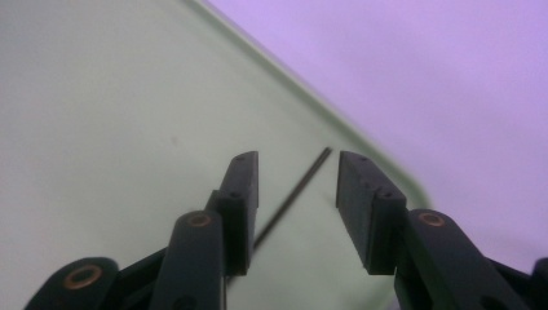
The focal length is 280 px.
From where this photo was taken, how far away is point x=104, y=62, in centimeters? It's 19.4 cm away.
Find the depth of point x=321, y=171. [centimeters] The camera is 18.0 cm from point x=321, y=171.
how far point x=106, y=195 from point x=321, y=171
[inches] 5.5 in or so.
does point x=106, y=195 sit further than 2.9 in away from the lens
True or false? True.
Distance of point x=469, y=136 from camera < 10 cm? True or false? False.
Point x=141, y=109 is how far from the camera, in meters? I'd estimate 0.189 m.
